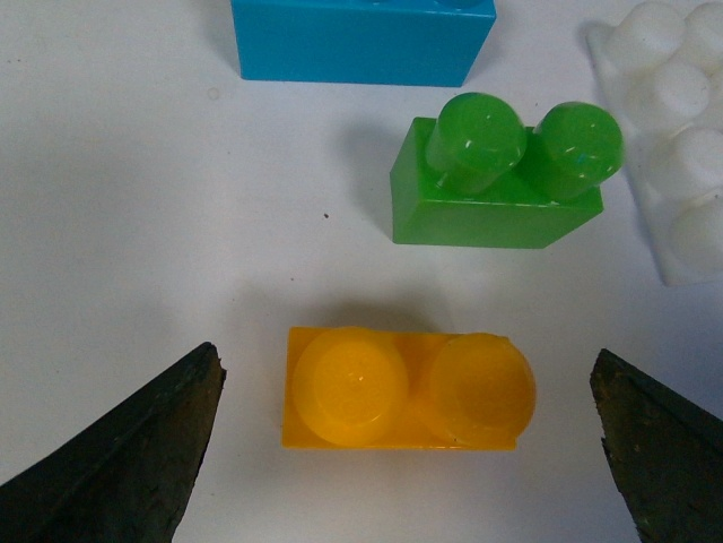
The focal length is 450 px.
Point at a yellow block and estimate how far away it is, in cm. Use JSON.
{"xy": [365, 389], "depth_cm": 9.7}
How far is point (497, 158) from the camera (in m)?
0.124
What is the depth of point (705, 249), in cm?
17.2
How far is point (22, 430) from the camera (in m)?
0.136
